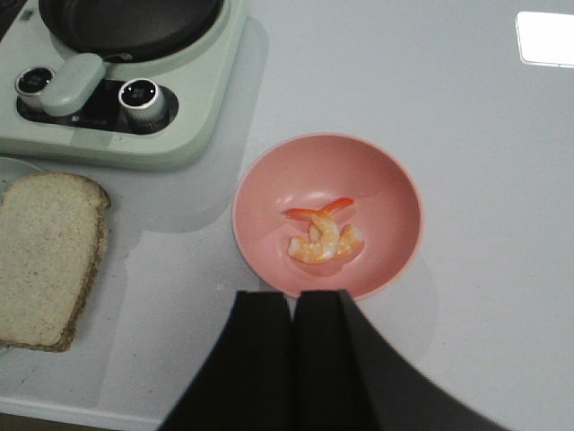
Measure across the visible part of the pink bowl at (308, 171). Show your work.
Physical size ≈ 13.3 cm
Edges: (232, 213), (420, 218)
Size in pixels = √((420 - 232)² + (218 - 213)²) = 188 px
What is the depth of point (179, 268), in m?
0.361
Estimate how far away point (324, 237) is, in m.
0.344
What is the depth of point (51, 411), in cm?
31.7
